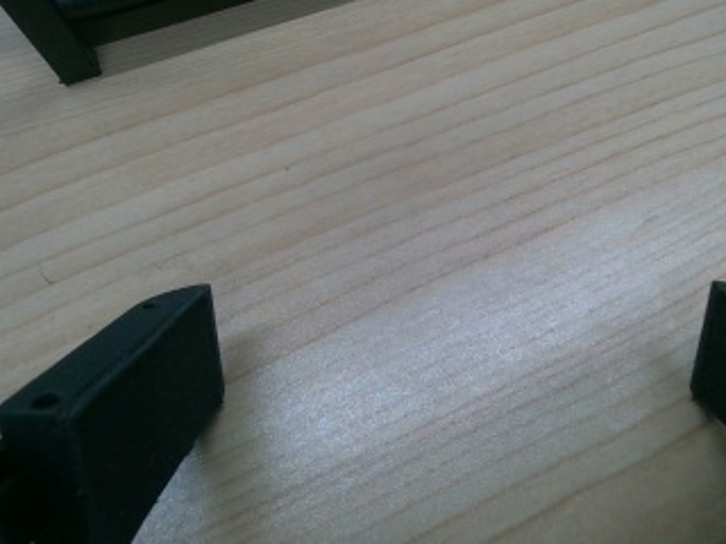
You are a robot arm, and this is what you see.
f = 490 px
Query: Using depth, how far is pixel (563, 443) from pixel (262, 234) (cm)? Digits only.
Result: 7.8
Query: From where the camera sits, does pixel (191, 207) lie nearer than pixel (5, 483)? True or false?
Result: false
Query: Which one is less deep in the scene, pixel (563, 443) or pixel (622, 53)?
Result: pixel (563, 443)
